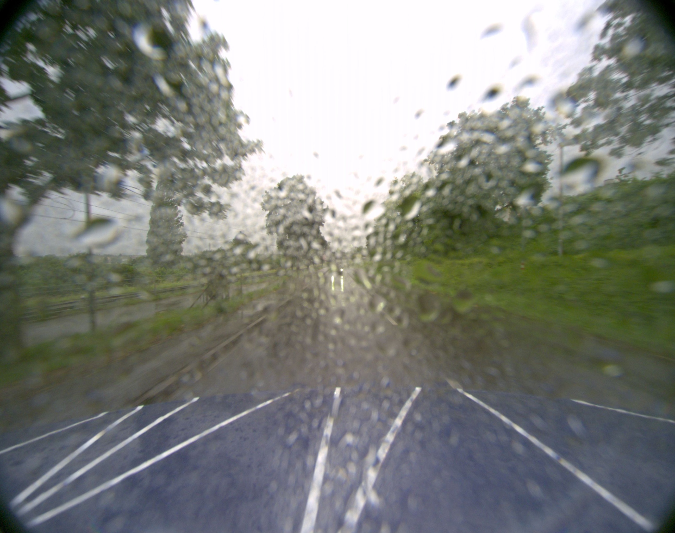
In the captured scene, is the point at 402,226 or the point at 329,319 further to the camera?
the point at 402,226

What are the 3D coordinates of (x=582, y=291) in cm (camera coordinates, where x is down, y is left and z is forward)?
(58, -637, 619)

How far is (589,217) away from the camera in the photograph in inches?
562

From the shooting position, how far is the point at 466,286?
1070 cm

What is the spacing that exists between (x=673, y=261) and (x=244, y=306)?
41.5 feet

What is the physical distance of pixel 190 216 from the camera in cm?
683

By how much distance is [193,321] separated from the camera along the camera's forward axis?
6304 millimetres

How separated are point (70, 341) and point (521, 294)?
13.8m

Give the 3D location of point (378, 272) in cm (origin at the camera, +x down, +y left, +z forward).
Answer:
(43, -540, 3223)

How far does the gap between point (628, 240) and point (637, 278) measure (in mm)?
9570

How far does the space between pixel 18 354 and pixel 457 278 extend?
14946 millimetres

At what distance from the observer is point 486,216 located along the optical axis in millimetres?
25906

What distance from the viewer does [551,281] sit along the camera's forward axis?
7.44 metres

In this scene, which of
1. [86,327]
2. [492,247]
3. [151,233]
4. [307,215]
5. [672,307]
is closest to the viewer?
[672,307]

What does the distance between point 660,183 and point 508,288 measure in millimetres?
12689

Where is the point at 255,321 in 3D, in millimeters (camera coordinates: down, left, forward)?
(1556, 2467, 6998)

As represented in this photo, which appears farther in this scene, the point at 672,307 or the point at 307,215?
the point at 307,215

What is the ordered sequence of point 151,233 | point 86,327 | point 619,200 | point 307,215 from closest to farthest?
point 86,327 → point 619,200 → point 307,215 → point 151,233

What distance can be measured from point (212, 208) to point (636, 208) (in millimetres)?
20206

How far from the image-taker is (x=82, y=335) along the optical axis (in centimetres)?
725

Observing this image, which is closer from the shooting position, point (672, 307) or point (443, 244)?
point (672, 307)

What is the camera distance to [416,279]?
17.7 meters

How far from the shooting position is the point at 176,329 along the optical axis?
581 cm
